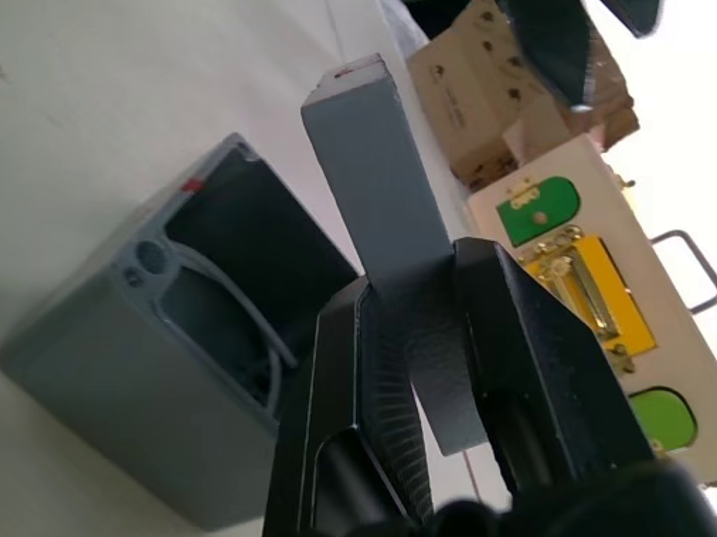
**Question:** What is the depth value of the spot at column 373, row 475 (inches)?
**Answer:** 2.5 in

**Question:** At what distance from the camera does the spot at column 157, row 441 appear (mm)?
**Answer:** 116 mm

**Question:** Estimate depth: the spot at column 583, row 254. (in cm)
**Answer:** 44.6 cm

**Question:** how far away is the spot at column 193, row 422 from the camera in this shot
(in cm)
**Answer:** 11.4 cm

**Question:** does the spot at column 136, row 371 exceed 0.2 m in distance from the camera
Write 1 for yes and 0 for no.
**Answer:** 0

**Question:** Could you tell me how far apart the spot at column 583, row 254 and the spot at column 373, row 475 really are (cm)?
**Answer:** 42.3 cm

